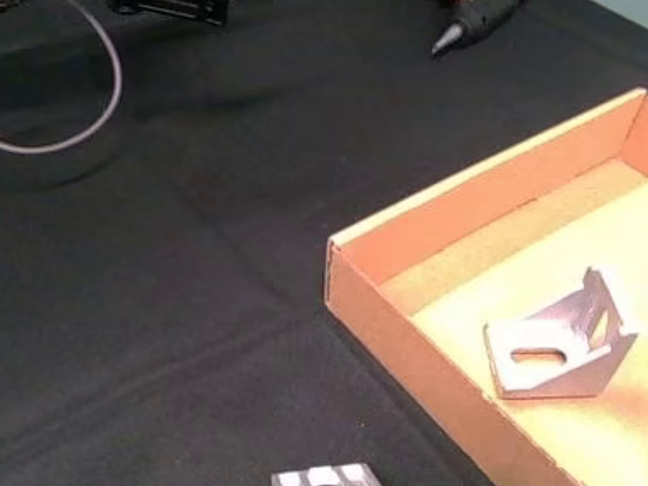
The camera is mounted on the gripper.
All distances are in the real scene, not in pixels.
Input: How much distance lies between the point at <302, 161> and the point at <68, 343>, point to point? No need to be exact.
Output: About 0.16 metres
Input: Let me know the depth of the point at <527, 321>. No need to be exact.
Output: About 0.28 metres
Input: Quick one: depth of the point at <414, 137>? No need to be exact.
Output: About 0.39 metres
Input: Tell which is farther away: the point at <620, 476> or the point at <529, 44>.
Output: The point at <529, 44>
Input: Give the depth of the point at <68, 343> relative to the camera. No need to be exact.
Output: About 0.27 metres
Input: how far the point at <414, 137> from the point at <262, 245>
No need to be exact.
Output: About 0.12 metres
